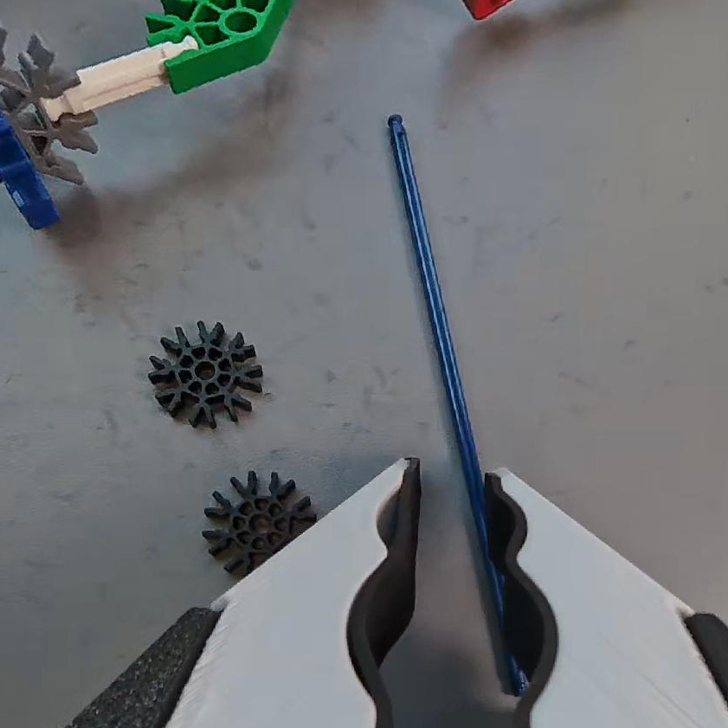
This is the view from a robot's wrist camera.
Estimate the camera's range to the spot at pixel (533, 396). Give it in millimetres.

163 mm

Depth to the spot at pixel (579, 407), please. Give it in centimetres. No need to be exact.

16 cm

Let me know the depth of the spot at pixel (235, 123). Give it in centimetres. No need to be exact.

19 cm

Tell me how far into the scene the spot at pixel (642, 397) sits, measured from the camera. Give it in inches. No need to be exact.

6 in

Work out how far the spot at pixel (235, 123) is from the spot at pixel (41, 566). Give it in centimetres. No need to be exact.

11 cm

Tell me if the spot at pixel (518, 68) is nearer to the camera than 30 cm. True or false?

True

